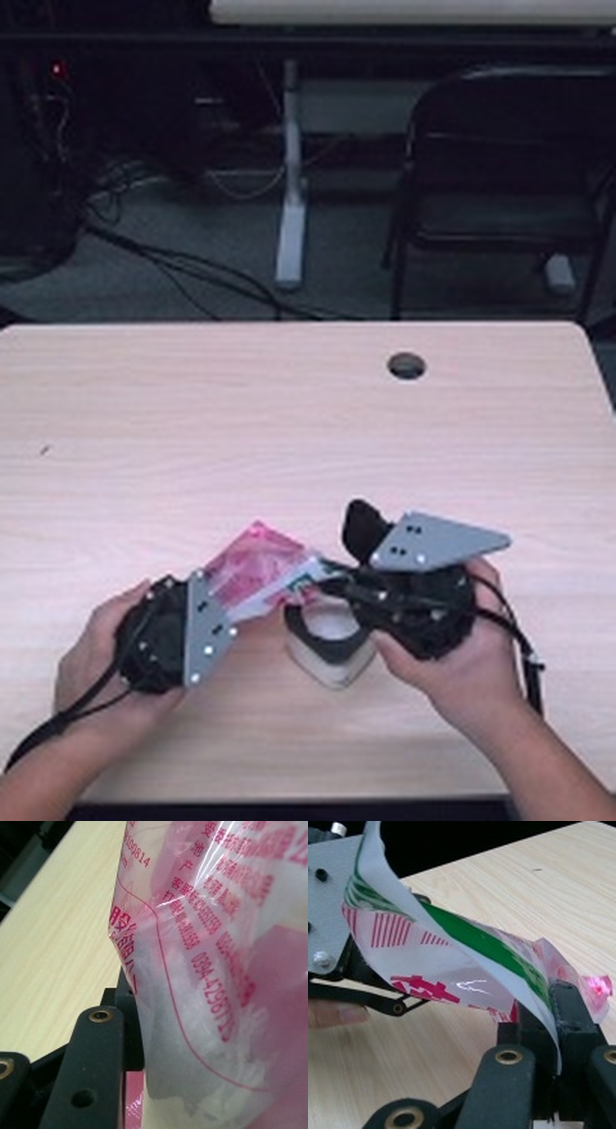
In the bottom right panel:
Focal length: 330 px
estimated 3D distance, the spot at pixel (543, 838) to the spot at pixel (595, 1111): 58 centimetres
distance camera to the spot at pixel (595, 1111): 7 centimetres
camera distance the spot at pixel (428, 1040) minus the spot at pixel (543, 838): -29 centimetres
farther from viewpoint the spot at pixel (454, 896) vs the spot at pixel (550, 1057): the spot at pixel (454, 896)
